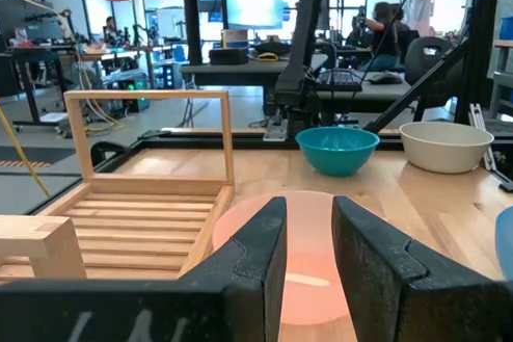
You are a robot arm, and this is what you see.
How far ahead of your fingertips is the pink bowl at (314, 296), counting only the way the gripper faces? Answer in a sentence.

The axial distance from the jaws to the pink bowl at (314, 296) is 16.4 centimeters.

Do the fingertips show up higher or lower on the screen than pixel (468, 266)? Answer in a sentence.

In the image, the fingertips appear higher than pixel (468, 266).

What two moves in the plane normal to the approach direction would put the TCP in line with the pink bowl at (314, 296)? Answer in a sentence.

To line the gripper up with the pink bowl at (314, 296), it should move 2.1 centimeters right and 18.3 centimeters down.

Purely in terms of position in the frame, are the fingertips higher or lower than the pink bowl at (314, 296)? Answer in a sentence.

In the frame, the fingertips appear higher than the pink bowl at (314, 296).

